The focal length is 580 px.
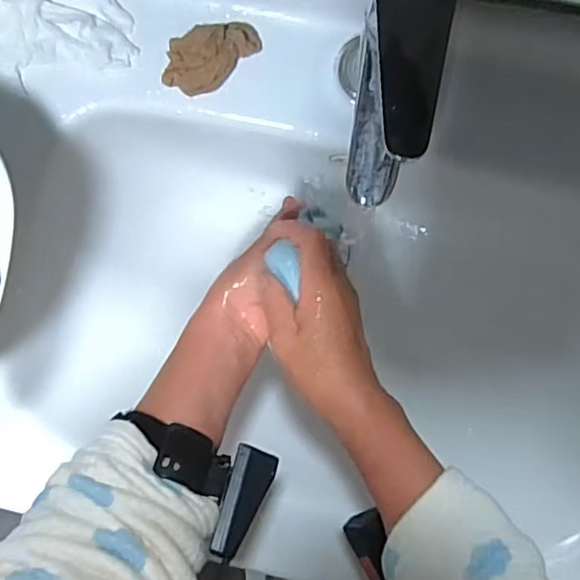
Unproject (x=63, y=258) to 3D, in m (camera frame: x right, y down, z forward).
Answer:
(-0.204, -0.029, 0.499)

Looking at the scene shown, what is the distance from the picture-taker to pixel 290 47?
44.9 cm

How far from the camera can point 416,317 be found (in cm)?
56.1

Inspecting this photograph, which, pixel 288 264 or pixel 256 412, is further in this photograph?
pixel 256 412

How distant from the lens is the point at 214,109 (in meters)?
0.47

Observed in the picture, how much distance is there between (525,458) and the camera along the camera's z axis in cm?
50.7

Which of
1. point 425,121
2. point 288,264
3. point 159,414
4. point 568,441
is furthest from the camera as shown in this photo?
point 568,441

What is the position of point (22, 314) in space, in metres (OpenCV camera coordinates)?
(-0.233, 0.021, 0.483)

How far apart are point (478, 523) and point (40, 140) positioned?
16.60 inches

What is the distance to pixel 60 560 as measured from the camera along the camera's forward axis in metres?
0.30

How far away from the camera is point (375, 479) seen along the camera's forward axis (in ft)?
1.23

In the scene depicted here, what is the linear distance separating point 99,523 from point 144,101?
321 mm

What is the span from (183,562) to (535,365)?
331 mm

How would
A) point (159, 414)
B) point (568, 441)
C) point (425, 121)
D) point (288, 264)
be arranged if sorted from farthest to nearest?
1. point (568, 441)
2. point (288, 264)
3. point (159, 414)
4. point (425, 121)

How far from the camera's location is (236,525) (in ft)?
1.23

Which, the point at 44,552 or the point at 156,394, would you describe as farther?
the point at 156,394

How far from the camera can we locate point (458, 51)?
0.45 metres

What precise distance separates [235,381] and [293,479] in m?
0.13

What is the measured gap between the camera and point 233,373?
1.385 ft

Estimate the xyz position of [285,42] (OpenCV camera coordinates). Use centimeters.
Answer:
(-0.5, -19.6, 44.9)

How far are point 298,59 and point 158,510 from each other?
342mm

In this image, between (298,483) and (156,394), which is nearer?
(156,394)

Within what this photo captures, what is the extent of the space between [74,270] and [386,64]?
1.109ft
